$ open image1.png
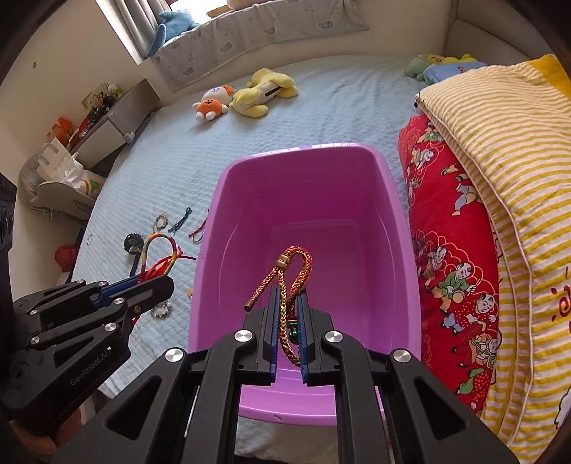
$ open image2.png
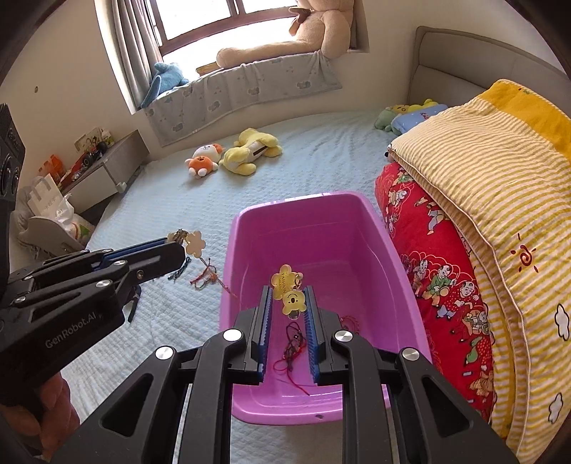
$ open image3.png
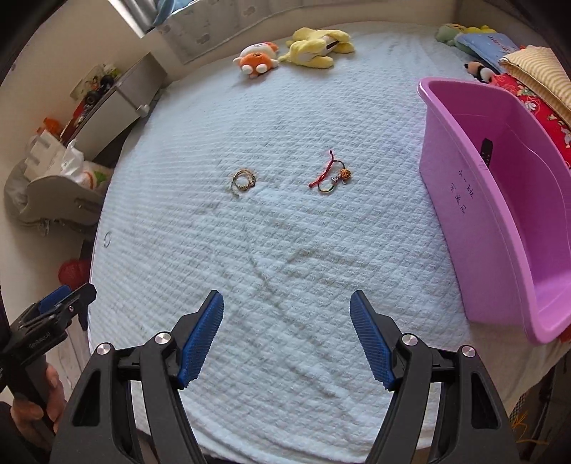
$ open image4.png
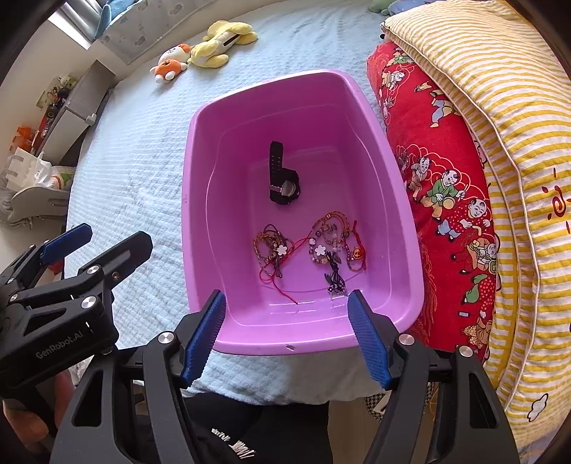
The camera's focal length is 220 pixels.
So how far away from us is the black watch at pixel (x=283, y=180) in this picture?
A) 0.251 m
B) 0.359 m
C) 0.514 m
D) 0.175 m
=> B) 0.359 m
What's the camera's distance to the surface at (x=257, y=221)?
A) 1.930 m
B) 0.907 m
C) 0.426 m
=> C) 0.426 m
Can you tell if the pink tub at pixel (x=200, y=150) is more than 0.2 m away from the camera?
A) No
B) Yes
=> B) Yes
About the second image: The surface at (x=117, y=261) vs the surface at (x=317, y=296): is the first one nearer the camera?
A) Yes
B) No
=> A) Yes
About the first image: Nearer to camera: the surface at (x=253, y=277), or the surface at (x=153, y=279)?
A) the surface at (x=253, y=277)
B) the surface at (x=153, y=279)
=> B) the surface at (x=153, y=279)
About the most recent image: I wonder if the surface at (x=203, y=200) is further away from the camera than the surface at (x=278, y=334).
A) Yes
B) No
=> A) Yes
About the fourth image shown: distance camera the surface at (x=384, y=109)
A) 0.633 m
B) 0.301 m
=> B) 0.301 m
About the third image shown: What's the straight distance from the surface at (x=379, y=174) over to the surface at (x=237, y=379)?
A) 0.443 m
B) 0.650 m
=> A) 0.443 m
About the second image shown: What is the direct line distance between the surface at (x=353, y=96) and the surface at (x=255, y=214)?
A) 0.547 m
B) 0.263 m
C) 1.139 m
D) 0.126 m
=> C) 1.139 m
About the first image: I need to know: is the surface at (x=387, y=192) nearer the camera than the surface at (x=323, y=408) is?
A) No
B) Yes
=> A) No
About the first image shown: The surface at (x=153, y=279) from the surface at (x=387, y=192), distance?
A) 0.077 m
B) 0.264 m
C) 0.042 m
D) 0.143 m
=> B) 0.264 m
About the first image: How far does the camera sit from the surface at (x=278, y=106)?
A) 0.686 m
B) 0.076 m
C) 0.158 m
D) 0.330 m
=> A) 0.686 m
